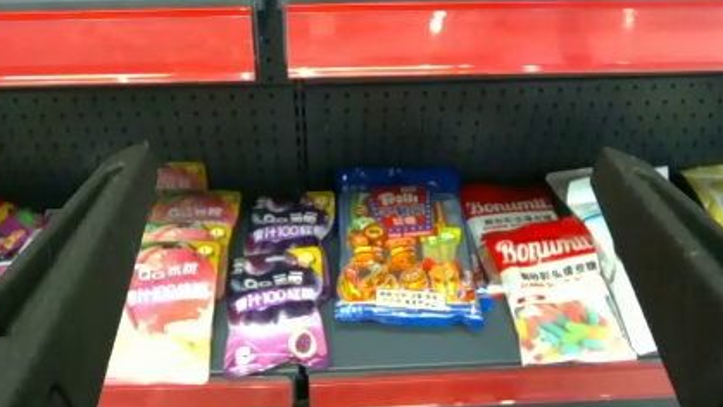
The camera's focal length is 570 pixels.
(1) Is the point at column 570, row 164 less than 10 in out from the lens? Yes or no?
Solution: No.
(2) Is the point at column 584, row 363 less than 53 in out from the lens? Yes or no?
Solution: Yes.
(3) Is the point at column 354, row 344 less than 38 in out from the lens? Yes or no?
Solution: Yes.
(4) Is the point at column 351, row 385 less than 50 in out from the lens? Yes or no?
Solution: Yes.
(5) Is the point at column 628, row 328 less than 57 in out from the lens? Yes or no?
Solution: Yes.
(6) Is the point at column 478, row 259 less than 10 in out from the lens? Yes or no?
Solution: No.
